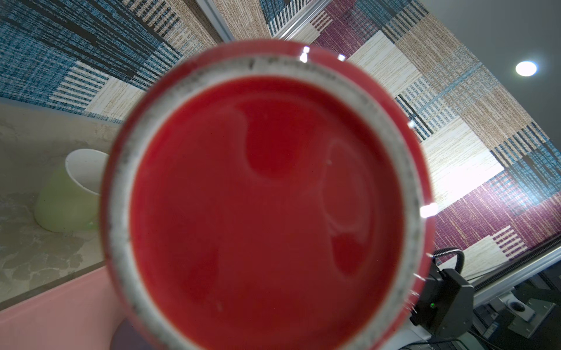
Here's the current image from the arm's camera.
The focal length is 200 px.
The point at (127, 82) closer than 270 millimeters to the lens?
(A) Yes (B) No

(B)

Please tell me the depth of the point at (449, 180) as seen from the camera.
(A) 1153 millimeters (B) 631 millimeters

(B)

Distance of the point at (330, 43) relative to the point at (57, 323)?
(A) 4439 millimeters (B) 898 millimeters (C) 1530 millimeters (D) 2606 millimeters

(B)

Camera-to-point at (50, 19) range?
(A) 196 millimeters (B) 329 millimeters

(B)

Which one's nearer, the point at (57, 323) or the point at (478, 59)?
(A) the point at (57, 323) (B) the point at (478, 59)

(A)

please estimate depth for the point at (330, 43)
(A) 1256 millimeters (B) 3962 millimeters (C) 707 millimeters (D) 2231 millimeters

(C)

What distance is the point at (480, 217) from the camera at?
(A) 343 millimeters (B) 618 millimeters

(B)

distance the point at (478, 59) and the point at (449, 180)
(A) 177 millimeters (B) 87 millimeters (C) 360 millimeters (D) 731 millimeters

(C)

